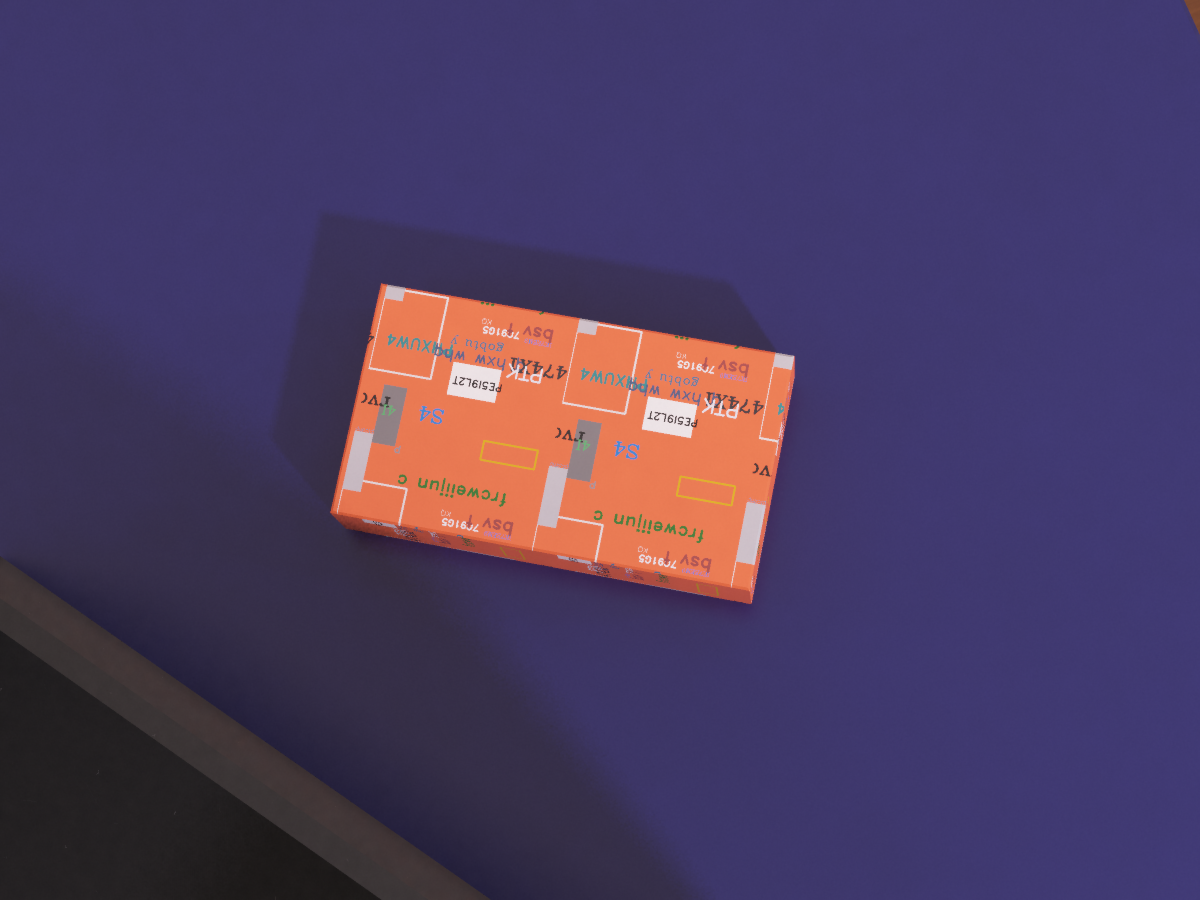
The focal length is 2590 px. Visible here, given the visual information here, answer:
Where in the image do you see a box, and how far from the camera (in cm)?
(565,442), 85.6 cm

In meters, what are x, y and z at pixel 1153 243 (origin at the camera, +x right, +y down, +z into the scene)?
(0.189, -0.071, 0.887)

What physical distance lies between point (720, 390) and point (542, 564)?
0.282 feet

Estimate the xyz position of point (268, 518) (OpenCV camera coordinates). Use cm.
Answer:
(-11.4, 2.4, 89.1)

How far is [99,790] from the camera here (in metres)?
0.87

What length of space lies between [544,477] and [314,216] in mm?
136

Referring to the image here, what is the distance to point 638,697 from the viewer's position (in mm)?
869

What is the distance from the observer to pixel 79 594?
2.922 feet

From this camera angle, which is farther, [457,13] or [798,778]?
[457,13]

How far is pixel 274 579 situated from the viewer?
0.89 meters

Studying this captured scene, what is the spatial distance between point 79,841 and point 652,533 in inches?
8.62

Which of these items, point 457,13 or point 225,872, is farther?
point 457,13

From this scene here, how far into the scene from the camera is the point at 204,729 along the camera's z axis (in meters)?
0.71

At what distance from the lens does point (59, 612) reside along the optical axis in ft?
2.60

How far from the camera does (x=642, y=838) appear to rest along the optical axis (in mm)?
859

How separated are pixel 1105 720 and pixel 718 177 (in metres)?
0.23

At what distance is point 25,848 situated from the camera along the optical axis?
2.853 feet

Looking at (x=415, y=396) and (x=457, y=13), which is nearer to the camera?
(x=415, y=396)
